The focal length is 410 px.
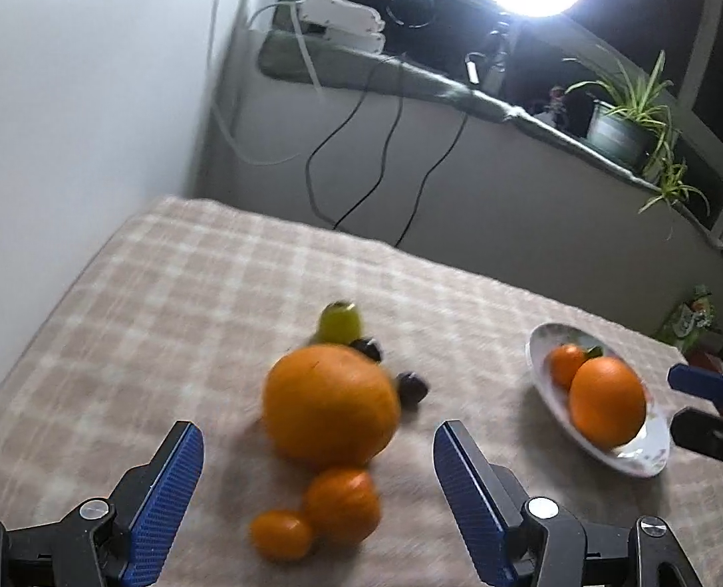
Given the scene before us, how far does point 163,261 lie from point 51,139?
14.2 centimetres

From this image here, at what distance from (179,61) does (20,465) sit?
0.428 metres

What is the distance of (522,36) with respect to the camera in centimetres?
116.0

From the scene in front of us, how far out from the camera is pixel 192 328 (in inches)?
10.33

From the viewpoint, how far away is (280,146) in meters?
0.638

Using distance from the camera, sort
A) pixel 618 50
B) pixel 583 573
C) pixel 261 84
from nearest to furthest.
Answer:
pixel 583 573, pixel 261 84, pixel 618 50

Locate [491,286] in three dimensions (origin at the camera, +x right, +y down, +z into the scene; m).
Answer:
(0.154, -0.010, 0.470)

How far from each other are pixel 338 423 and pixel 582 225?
76.2cm

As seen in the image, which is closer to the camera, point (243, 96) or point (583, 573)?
point (583, 573)

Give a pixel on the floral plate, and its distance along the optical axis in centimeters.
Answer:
(640, 457), 27.5 centimeters

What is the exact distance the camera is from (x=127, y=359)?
8.70 inches

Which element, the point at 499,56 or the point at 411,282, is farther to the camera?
the point at 499,56

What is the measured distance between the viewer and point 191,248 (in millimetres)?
337

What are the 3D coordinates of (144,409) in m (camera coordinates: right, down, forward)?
(-0.120, 0.064, 0.199)

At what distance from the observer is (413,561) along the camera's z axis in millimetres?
177

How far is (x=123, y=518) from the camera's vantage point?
62mm

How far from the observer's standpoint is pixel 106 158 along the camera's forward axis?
28.4cm

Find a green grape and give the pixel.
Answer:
(340, 322)

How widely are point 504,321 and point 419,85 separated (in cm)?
40.9
